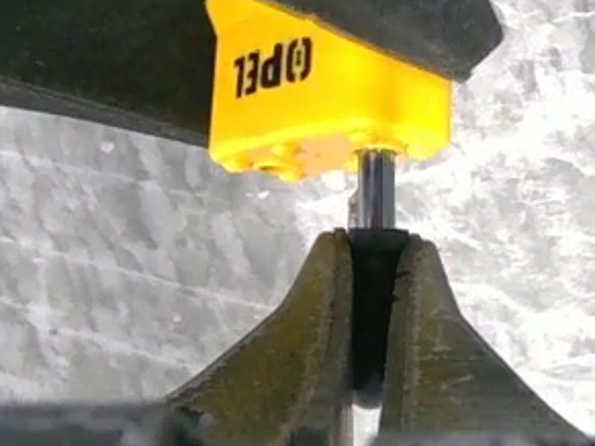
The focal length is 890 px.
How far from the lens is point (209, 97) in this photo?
0.549 feet

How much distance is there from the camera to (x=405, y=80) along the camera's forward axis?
0.456 feet

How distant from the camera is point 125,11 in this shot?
0.16 meters

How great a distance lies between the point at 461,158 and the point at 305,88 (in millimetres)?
196

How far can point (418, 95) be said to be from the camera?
0.14 meters

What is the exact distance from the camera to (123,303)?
0.36 metres

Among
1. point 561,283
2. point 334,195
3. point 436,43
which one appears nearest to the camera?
point 436,43

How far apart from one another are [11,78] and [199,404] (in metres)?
0.08

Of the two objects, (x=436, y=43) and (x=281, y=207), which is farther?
(x=281, y=207)

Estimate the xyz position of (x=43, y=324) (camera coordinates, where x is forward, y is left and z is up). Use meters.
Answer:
(0.372, 0.099, -0.039)

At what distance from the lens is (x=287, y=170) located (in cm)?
15.5

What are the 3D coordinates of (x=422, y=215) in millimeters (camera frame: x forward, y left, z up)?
(332, -48, 3)

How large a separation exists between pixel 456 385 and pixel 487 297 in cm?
24.5

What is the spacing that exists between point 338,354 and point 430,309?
1.7 cm

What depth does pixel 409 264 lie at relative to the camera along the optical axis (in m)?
0.13

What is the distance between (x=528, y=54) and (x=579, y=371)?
0.391ft

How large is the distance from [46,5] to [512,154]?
0.690ft

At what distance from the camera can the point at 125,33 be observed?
16.1 centimetres

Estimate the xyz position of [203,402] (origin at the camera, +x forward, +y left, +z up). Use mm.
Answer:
(85, 8, -16)

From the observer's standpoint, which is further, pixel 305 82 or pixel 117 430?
pixel 305 82

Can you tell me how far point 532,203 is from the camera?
1.054ft

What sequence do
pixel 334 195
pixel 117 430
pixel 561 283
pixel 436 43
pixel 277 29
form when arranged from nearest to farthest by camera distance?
pixel 117 430
pixel 436 43
pixel 277 29
pixel 561 283
pixel 334 195

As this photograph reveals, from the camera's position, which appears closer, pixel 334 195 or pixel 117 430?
pixel 117 430
